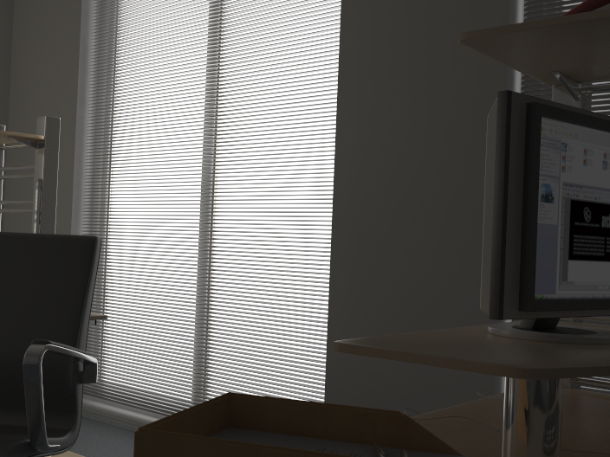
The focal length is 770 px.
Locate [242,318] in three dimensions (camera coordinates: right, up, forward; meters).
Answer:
(-0.33, -0.47, 3.97)

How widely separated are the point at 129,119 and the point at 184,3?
751mm

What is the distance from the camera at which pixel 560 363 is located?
1.09 m

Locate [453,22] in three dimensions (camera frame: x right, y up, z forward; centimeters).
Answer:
(59, 81, 305)

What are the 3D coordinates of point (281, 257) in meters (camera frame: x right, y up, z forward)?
(-0.11, -0.14, 3.66)

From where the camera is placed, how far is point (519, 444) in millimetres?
1056

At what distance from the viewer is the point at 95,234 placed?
4.62m

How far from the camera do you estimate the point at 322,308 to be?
348 cm

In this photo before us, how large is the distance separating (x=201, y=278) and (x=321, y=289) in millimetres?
813

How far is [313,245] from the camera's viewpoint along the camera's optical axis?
3687 mm

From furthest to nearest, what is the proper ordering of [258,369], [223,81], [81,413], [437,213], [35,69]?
1. [35,69]
2. [223,81]
3. [258,369]
4. [437,213]
5. [81,413]

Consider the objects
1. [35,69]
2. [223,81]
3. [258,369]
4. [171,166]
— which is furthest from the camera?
[35,69]

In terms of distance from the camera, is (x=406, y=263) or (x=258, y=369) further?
(x=258, y=369)

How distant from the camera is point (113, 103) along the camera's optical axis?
475 centimetres

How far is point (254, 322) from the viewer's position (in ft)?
12.3

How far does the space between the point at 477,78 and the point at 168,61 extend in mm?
1971

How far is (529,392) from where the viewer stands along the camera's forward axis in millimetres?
1052

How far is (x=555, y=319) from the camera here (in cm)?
149

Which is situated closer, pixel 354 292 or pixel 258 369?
pixel 354 292

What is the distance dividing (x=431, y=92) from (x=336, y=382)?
129cm

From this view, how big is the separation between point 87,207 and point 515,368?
13.4 ft

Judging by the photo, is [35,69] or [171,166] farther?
[35,69]

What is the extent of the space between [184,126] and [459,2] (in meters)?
1.70
